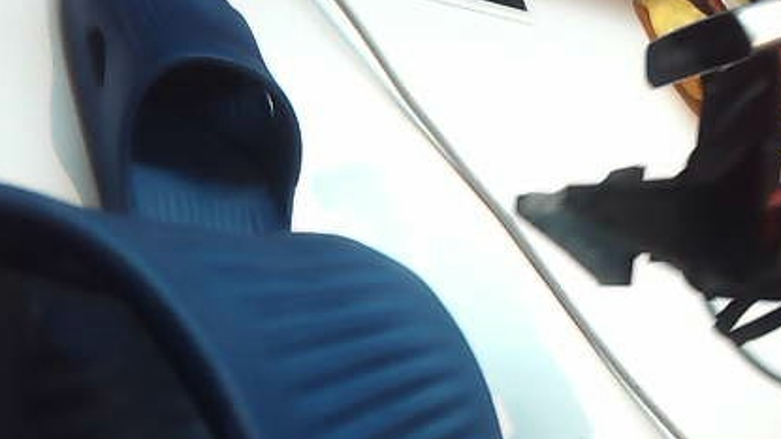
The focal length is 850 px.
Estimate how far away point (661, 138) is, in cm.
82.3
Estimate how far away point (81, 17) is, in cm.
46.5
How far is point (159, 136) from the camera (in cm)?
47.1
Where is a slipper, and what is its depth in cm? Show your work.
Position in the image: (189, 123)
Endpoints: (80, 111), (264, 64)
Span in the image = sqrt((264 - 80)^2 + (111 - 64)^2) = 190 px
Real span: about 10.1 cm
Distance = focal length * real span / span in the image = 850 * 10.1 / 190 = 45.2 cm
